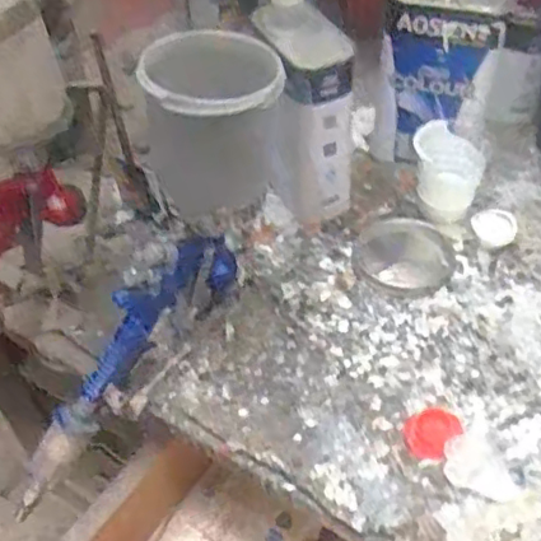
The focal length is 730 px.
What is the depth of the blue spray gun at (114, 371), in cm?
62.4
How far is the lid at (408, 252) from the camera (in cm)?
71.1
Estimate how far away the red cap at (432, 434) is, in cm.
58.0
